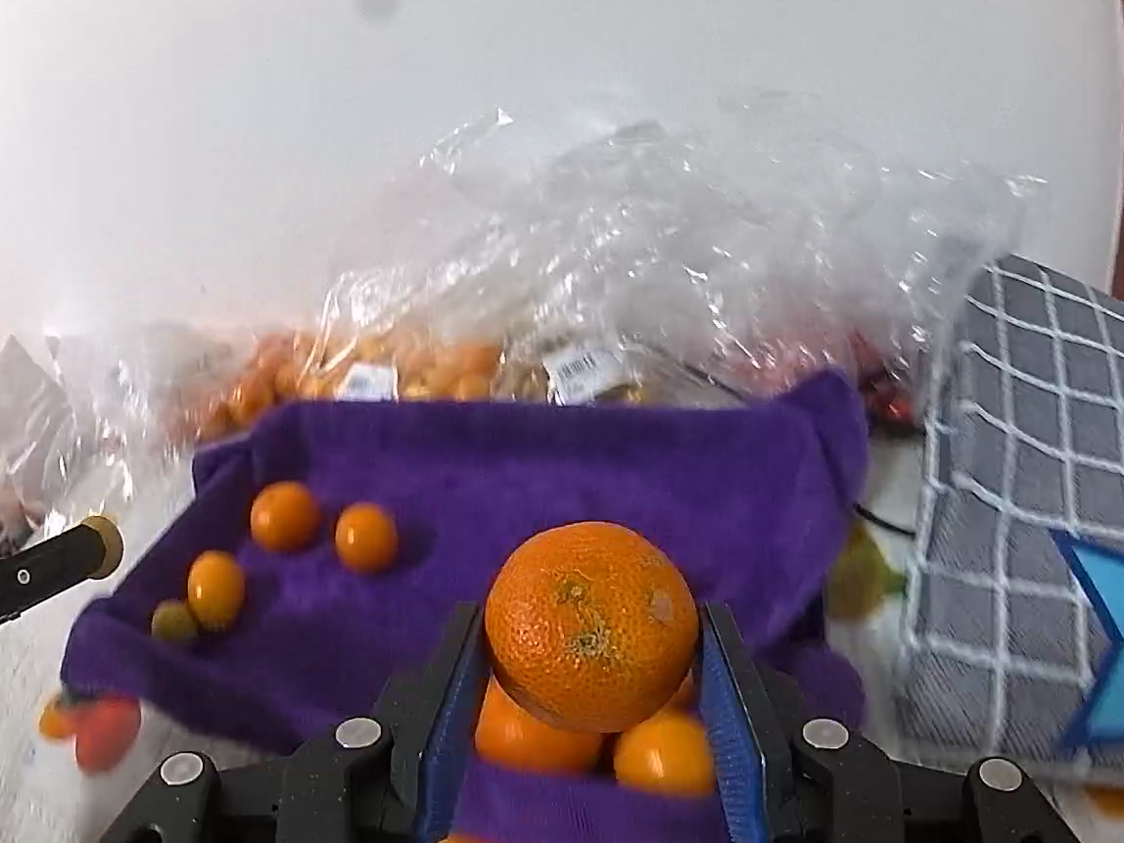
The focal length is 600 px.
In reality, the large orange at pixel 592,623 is 39mm wide.
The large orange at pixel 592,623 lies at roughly 100mm from the camera.
